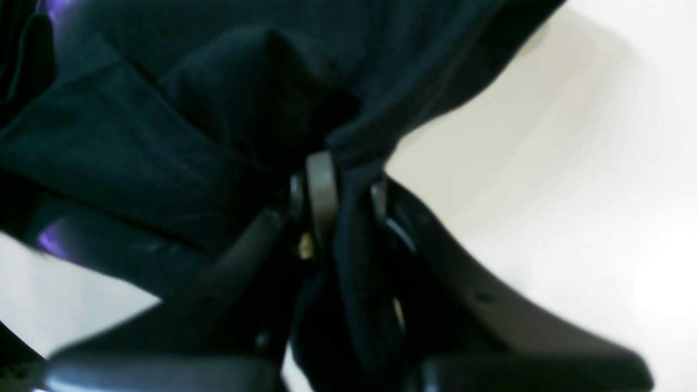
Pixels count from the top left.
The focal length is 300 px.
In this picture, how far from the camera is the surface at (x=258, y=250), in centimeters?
7.3 centimeters
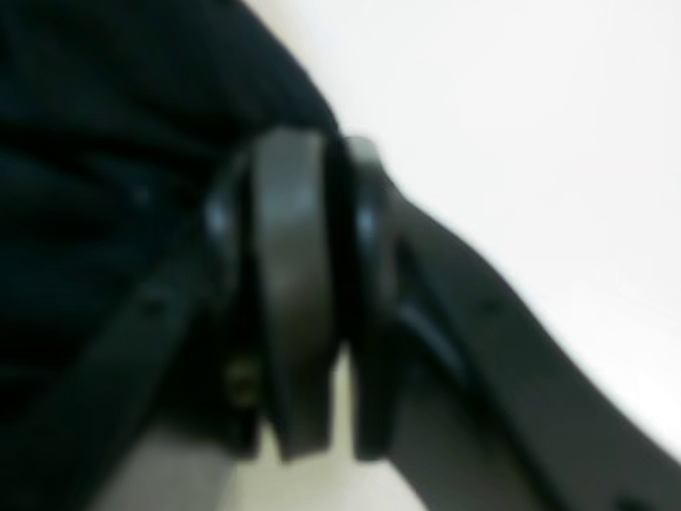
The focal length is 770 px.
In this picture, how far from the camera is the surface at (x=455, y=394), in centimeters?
7.7 centimeters
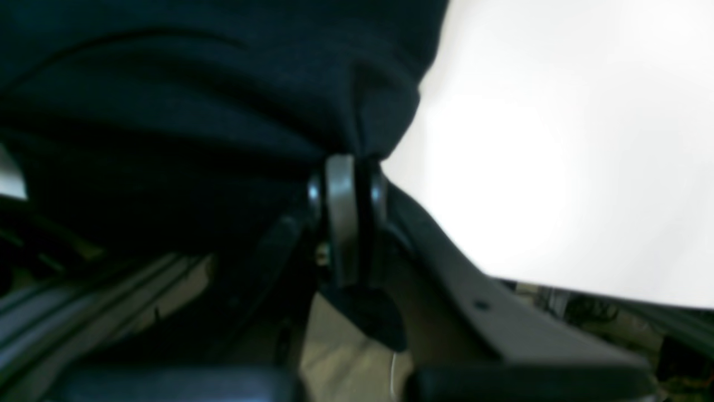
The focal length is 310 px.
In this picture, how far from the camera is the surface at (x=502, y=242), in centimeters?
16.3 centimeters
